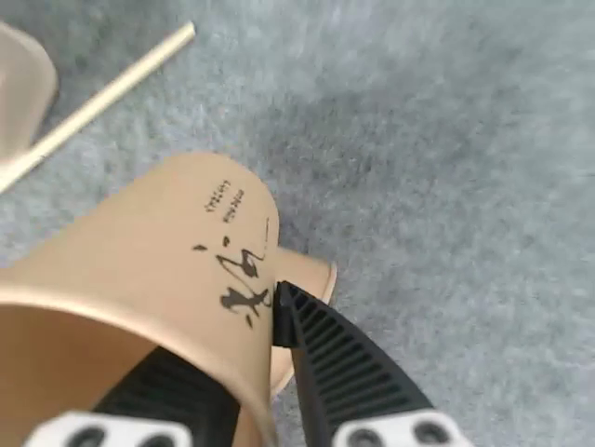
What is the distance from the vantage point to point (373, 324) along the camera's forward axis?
0.878ft

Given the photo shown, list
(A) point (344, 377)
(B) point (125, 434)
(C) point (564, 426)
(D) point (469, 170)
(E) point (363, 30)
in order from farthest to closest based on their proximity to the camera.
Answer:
(C) point (564, 426) → (D) point (469, 170) → (E) point (363, 30) → (A) point (344, 377) → (B) point (125, 434)

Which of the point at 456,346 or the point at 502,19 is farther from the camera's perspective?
the point at 456,346

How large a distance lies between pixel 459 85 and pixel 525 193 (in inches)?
3.17

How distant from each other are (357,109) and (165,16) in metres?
0.12

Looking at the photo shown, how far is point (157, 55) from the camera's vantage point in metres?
0.23

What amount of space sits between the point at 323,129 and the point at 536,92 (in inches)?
5.22

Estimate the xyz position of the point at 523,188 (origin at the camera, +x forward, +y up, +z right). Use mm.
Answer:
(265, 22, 137)

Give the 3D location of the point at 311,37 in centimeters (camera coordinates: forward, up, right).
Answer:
(23.4, 10.3, 0.3)

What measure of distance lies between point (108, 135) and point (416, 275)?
198mm

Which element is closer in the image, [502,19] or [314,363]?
[314,363]

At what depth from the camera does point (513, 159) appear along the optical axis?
10.29 inches

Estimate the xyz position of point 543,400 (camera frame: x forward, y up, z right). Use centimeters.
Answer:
(29.3, -12.3, 16.5)

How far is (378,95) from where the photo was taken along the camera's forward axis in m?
0.24

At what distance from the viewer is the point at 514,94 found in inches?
10.00

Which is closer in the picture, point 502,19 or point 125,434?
point 125,434

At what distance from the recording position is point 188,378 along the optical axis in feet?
0.29

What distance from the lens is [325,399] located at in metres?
0.09

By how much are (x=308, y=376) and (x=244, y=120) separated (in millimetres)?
174

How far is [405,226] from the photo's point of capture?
260mm

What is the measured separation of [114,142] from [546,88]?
0.25 metres

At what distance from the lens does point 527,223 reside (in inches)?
10.60

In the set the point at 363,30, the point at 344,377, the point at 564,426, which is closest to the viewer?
the point at 344,377
